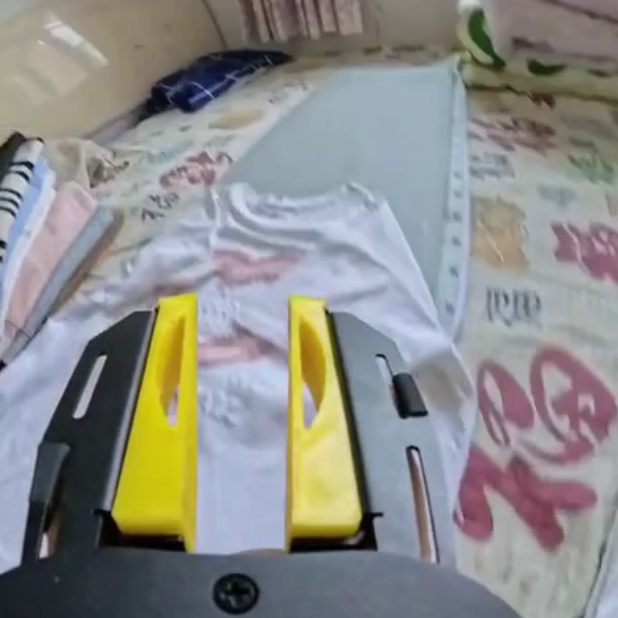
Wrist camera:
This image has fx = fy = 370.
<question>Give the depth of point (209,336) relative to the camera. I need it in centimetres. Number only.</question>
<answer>53.5</answer>
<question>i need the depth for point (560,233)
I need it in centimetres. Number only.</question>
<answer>60.2</answer>
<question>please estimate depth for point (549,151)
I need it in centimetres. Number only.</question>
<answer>79.6</answer>
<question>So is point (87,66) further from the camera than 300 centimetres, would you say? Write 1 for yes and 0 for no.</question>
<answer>0</answer>
